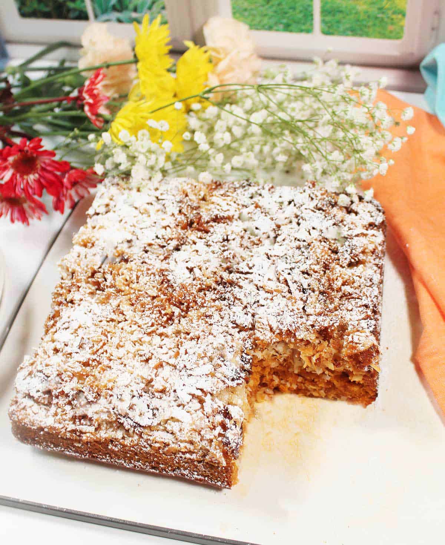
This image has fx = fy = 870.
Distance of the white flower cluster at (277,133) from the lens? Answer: 658 millimeters
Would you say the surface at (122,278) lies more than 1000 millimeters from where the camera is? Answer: Nope
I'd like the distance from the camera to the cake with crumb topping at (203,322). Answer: 562 millimeters
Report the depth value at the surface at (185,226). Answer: 602 millimeters
